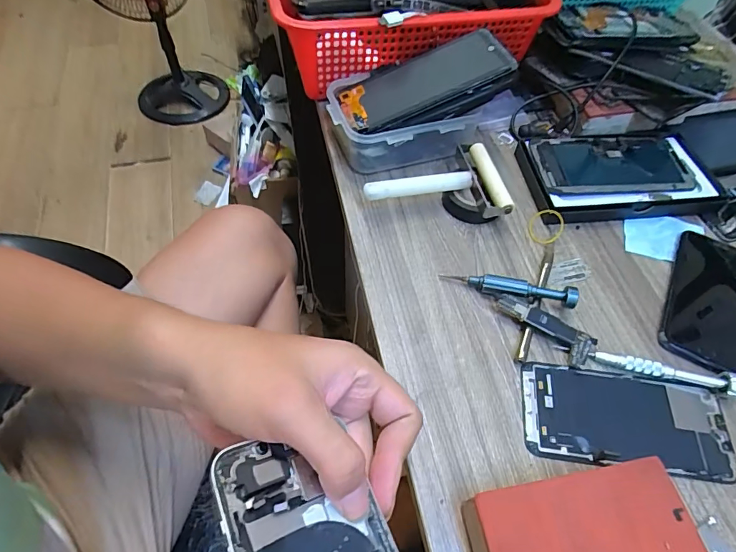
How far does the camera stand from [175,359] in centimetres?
23.4

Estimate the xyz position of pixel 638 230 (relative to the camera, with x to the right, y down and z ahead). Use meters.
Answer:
(0.251, -0.042, 0.399)

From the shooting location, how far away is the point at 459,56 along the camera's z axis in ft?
1.333

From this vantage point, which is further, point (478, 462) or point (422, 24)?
point (422, 24)

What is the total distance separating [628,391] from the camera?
12.33 inches

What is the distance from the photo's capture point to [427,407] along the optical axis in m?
0.304

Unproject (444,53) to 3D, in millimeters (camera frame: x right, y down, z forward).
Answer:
(73, -209, 417)

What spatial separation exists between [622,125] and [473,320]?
29.4 centimetres

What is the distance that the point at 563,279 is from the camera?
1.208 ft

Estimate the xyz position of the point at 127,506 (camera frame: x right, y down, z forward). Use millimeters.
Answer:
(-210, 202, 386)

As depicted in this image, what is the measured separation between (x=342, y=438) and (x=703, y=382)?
0.276m

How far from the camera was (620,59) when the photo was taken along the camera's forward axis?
0.437 metres

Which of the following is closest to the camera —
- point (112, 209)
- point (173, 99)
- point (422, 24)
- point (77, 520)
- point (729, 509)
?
point (729, 509)

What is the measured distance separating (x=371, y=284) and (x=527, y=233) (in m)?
0.152

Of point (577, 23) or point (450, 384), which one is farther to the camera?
point (577, 23)

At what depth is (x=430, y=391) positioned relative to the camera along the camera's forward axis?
1.024ft

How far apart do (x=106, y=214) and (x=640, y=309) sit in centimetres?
154.1

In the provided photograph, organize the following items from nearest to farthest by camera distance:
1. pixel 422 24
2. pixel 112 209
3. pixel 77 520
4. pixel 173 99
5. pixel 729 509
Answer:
pixel 729 509
pixel 77 520
pixel 422 24
pixel 112 209
pixel 173 99

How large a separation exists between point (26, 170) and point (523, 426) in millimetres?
1770

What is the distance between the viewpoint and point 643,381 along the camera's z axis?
12.44 inches

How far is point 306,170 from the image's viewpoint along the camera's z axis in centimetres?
90.2

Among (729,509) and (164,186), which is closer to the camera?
(729,509)

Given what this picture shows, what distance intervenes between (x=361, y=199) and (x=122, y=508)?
1.132 feet
